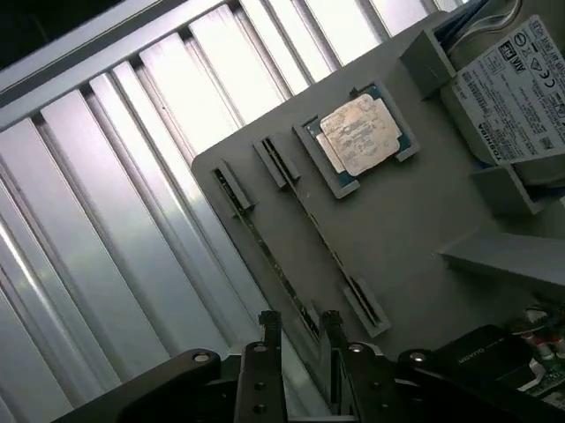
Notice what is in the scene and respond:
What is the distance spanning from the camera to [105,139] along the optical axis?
245 mm

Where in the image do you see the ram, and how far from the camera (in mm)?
[266, 256], 240 mm

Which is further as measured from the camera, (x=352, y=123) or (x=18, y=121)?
(x=18, y=121)

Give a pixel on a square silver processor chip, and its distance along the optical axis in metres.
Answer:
(357, 136), 0.223 metres

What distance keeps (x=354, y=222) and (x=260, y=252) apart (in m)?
0.067

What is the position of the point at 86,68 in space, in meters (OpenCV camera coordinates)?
(-0.137, -0.104, 0.243)

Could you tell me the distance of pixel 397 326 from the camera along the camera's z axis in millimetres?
239

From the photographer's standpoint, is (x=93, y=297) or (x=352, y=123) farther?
(x=93, y=297)

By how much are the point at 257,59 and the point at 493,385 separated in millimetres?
231

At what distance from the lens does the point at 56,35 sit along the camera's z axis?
3.471 feet

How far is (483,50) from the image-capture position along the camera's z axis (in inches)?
6.82

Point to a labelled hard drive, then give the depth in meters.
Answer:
(522, 89), 0.165 meters

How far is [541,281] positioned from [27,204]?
31.1 centimetres

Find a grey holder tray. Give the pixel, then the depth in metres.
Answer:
(407, 230), 0.238 metres

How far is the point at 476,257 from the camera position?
0.202 m

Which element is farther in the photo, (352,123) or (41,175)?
(41,175)

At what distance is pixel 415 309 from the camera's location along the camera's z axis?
239 mm

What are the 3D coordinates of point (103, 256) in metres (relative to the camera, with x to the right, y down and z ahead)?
(-0.126, 0.029, 0.245)

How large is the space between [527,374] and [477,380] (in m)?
0.112

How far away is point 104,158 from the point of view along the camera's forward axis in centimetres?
24.5

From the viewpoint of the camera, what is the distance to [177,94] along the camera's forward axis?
24.4 cm
